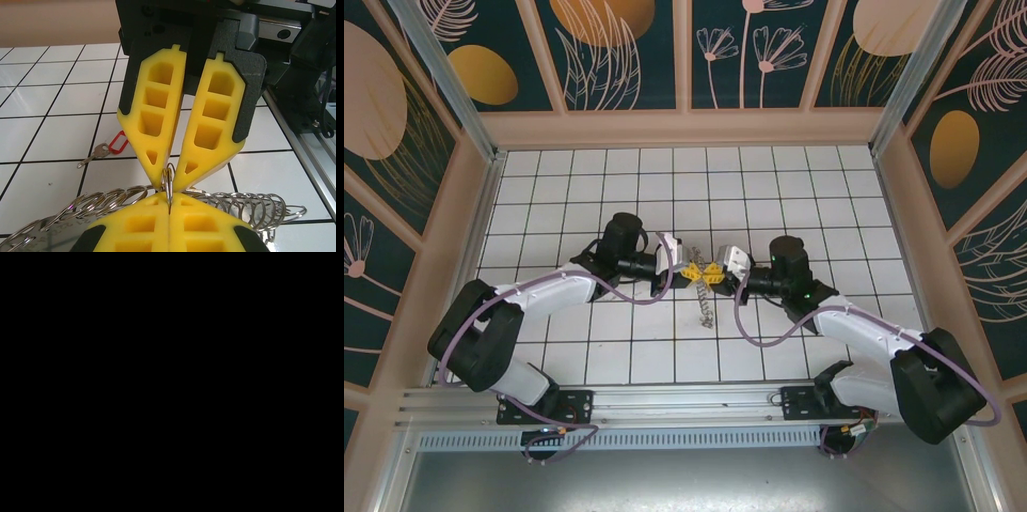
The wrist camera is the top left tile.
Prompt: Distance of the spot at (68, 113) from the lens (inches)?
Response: 14.8in

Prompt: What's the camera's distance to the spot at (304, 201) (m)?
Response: 0.248m

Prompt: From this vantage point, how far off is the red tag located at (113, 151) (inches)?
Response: 12.1in

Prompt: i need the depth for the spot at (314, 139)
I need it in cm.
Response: 31.4cm

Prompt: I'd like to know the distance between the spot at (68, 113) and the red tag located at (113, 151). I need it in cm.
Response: 13.5cm

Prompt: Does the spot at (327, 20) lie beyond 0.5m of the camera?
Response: No

